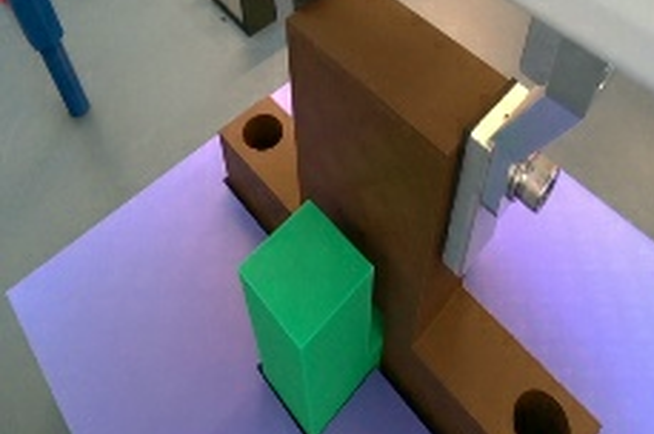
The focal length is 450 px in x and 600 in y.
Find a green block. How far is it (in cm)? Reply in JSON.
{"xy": [309, 312], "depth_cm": 13.1}
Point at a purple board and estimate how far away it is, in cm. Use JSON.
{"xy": [144, 375], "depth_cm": 17.8}
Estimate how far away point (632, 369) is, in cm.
18.4
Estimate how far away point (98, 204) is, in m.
0.289
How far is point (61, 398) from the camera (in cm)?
17.3
